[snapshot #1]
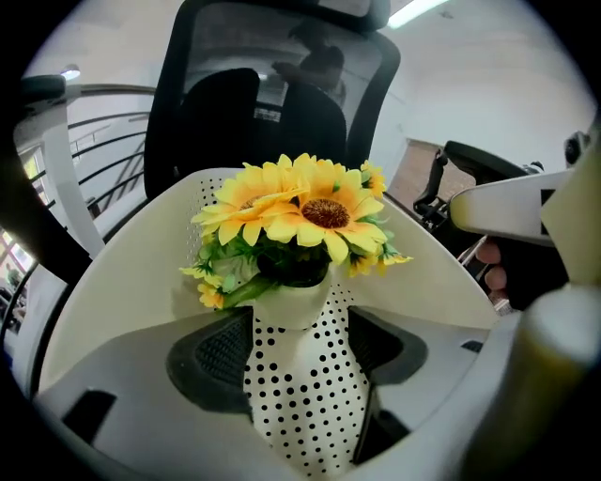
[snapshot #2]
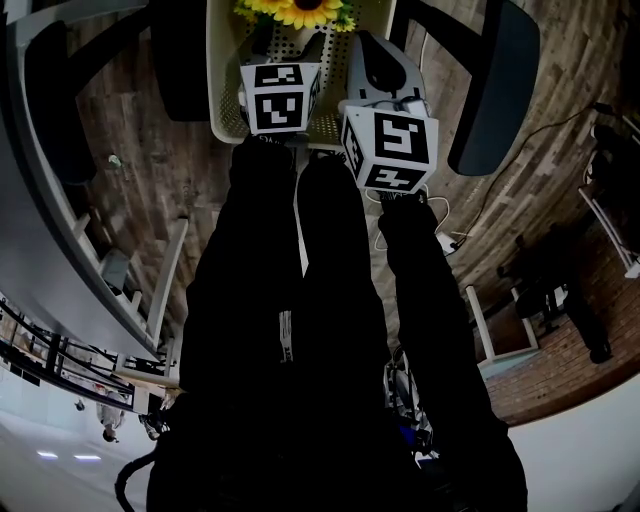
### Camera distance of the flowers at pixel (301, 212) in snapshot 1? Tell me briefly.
Approximately 9.6 cm.

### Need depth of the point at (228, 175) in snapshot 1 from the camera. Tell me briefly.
Depth: 16.4 cm.

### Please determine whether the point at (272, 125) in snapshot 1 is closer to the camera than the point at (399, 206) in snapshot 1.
Yes

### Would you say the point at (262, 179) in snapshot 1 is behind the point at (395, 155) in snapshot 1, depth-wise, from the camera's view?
No

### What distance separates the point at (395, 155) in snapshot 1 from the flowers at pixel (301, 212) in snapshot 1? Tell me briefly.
roughly 362.8 cm

